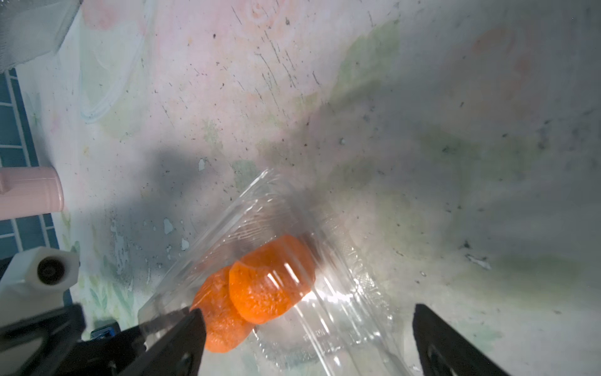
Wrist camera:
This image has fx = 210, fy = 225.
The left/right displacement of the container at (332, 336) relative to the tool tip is 2.2 centimeters right.
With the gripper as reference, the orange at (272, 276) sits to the left.
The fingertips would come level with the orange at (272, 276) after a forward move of 3.8 centimeters.
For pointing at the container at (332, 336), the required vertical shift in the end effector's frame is down.
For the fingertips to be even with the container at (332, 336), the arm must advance 3.7 centimeters.
